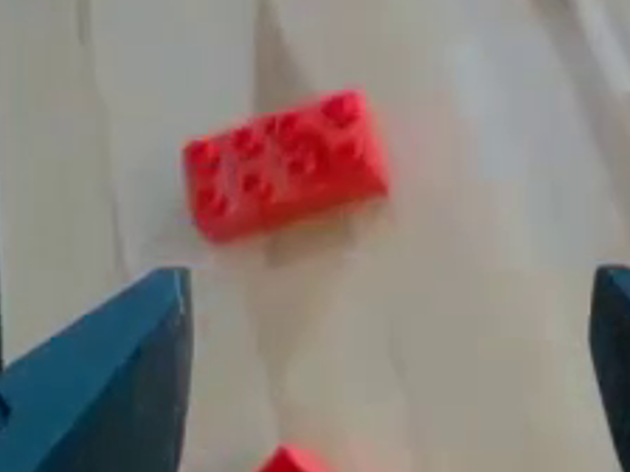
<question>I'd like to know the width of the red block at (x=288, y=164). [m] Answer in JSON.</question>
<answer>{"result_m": 0.035}</answer>
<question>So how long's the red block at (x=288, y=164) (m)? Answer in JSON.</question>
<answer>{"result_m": 0.063}</answer>
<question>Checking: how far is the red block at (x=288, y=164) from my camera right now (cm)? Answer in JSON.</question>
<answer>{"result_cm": 29.0}</answer>
